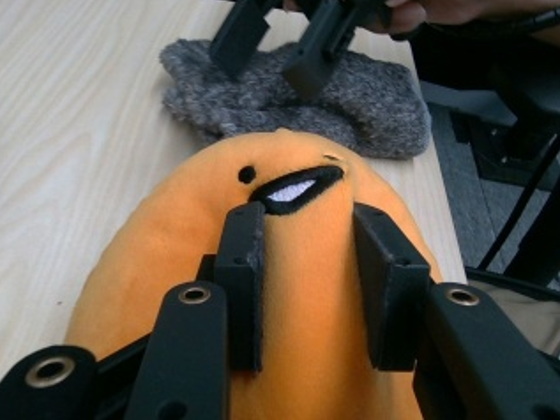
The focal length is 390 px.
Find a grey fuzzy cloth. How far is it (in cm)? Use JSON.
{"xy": [368, 112], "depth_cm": 23.8}
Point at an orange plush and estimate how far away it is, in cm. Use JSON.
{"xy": [318, 382], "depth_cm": 8.4}
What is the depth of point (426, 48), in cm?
114.3
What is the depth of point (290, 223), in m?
0.095
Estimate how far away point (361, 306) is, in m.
0.091
